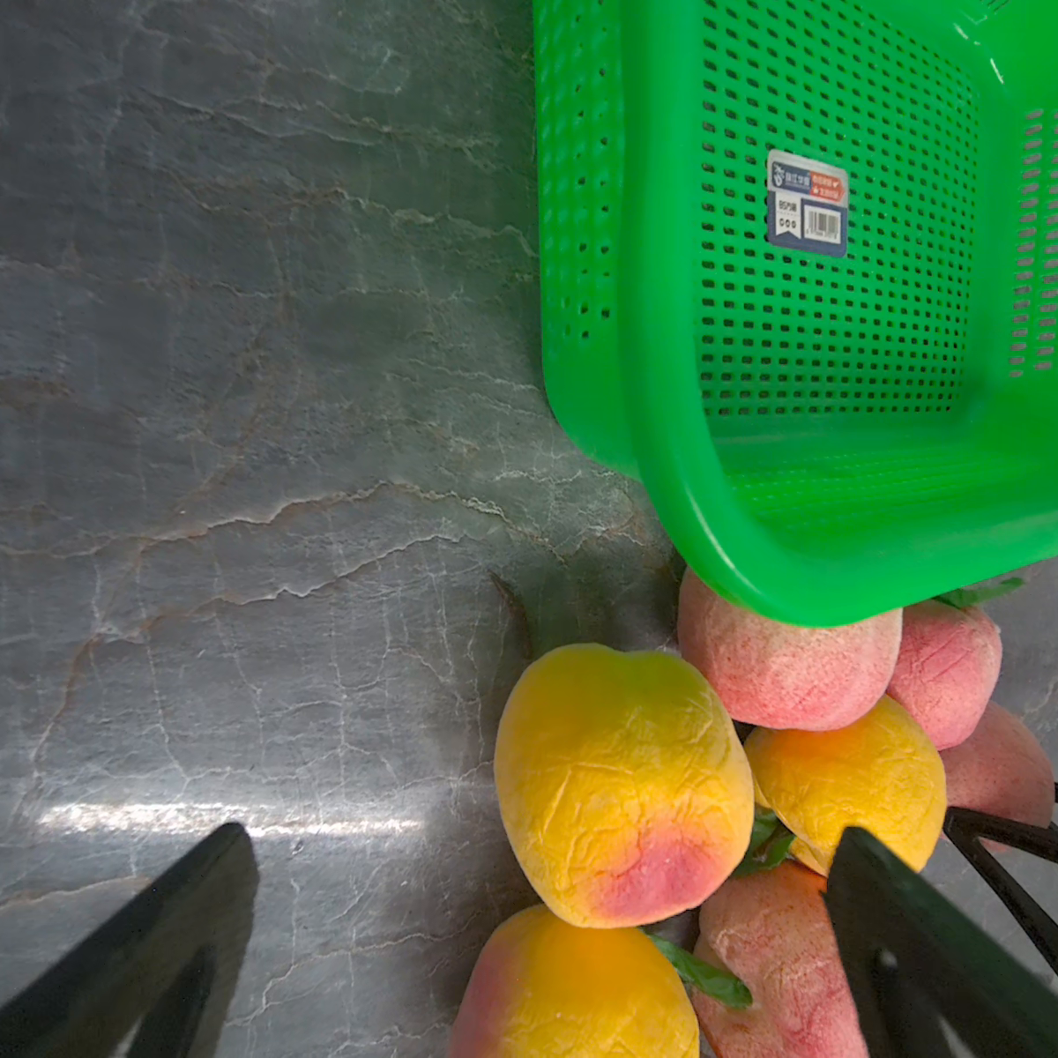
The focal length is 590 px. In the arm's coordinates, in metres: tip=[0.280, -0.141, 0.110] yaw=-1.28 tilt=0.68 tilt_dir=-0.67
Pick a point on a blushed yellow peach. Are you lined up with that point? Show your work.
Blushed yellow peach: pixel (626, 779)
Spot straight below the gripper: (347, 673)
Error right in the picture: about 0.053 m
Error up in the picture: about -0.019 m
Picture right, in the arm's axes = (cos(yaw), sin(yaw)) = (cos(-1.28), sin(-1.28)) = (0.287, -0.958)
Picture up, in the arm's axes = (-sin(yaw), cos(yaw)) = (0.958, 0.287)
Move = error right * picture right + error up * picture up = 0.053 * (0.287, -0.958) + (-0.019) * (0.958, 0.287) = (-0.003, -0.056) m
Target = tip + move = (0.280, -0.141) + (-0.003, -0.056) = (0.277, -0.197) m
Distance to move = sqrt((-0.003)^2 + (-0.056)^2) = 0.056 m
Lined up (within 0.02 m)? 0.056 >= 0.02, so no
